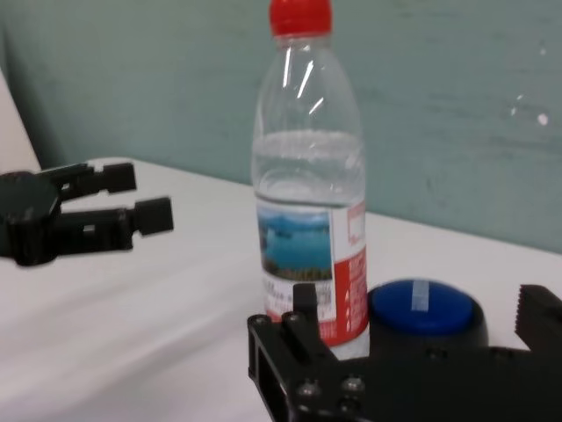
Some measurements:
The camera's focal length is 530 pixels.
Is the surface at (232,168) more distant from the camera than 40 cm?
yes
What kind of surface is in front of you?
A smooth white tabletop
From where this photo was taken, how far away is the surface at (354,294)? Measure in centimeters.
30.0
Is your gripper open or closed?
Your gripper is open, with a gap between its black fingers.
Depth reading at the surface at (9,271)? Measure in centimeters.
52.0
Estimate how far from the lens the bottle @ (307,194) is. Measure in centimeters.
27.0
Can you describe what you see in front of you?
A clear plastic bottle with a red cap and a label showing a blue water scene stands on a white surface, partly filled with clear liquid. Beside it is a round black object with a blue domed top, and a black gripper reaches in from the left. Black gripper parts also fill the lower right of the view, and a grey-green wall is behind everything.
